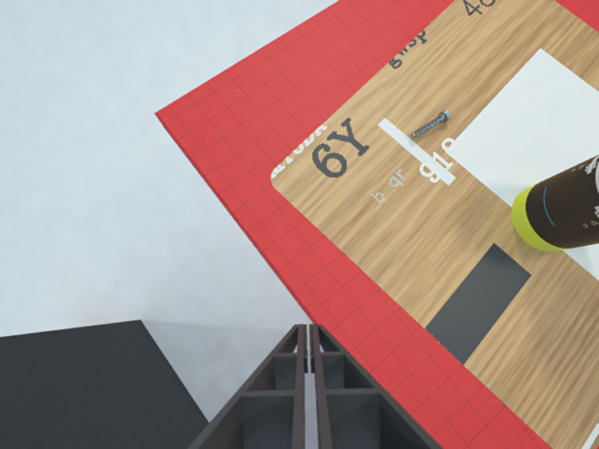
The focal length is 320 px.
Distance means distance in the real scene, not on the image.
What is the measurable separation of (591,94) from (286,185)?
0.28 metres

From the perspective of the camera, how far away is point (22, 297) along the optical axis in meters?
0.82

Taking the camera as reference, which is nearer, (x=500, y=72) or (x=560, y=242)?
(x=560, y=242)

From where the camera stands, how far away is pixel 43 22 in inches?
39.93

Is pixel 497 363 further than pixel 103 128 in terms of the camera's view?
No

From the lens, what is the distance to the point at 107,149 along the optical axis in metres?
0.93

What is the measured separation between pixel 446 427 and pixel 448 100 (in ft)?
0.81

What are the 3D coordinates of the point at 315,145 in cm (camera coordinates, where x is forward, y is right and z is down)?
(25.6, 1.3, -6.3)

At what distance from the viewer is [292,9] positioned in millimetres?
1071

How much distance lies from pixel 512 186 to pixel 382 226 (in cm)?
11.1

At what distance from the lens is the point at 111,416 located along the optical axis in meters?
0.50

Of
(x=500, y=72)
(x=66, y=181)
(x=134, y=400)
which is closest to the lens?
(x=500, y=72)

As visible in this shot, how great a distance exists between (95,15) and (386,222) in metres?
1.25

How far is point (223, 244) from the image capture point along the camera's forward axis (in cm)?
88.0

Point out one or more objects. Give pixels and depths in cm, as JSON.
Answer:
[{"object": "bolt", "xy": [441, 117], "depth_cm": 25.9}]

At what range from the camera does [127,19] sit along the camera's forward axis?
40.60 inches

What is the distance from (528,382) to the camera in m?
0.22

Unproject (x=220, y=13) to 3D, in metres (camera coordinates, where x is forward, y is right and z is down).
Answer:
(1.054, -0.256, -0.686)
